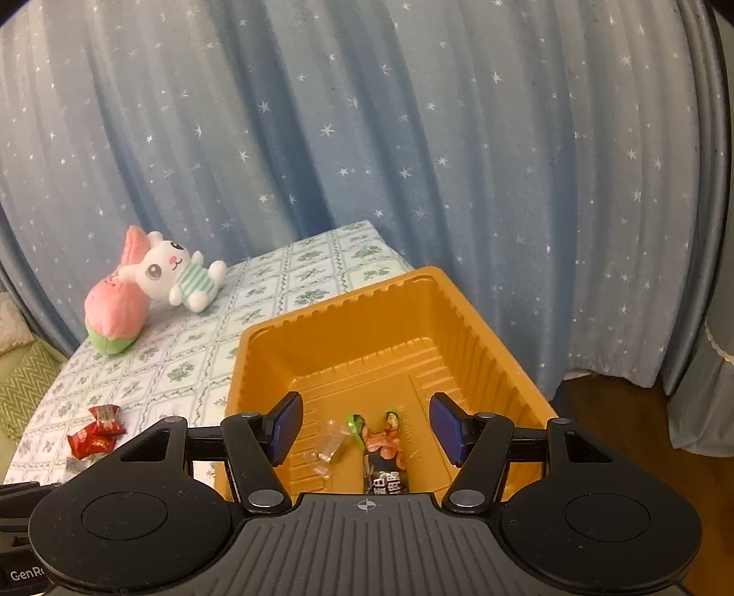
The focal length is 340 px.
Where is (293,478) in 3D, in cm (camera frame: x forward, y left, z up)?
(26.1, 6.0, -13.5)

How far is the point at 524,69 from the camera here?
51.1 cm

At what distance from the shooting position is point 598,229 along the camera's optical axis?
79.7 cm

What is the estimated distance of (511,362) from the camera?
0.711ft

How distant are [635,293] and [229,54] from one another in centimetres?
128.0

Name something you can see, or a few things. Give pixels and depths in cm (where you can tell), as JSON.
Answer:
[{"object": "small clear-wrapped sweet", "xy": [328, 447]}, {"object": "starry blue curtain", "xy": [413, 138], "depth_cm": 71.0}, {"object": "dark snack bar", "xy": [384, 463], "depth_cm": 22.7}]

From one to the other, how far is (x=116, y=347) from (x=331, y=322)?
1.563 ft

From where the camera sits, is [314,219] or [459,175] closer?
[459,175]

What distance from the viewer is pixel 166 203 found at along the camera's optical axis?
770 mm

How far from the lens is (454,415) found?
0.104 meters

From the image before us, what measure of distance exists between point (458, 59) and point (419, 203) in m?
0.368

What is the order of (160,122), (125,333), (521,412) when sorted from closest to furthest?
(521,412) → (125,333) → (160,122)

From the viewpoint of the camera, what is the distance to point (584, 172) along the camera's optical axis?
0.709 metres

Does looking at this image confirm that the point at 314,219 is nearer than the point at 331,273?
No

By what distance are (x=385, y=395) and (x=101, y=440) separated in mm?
378

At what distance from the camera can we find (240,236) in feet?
2.779

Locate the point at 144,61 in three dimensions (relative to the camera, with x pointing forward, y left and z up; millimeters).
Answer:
(558, 570, 659)

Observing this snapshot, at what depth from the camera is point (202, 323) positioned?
1.802ft
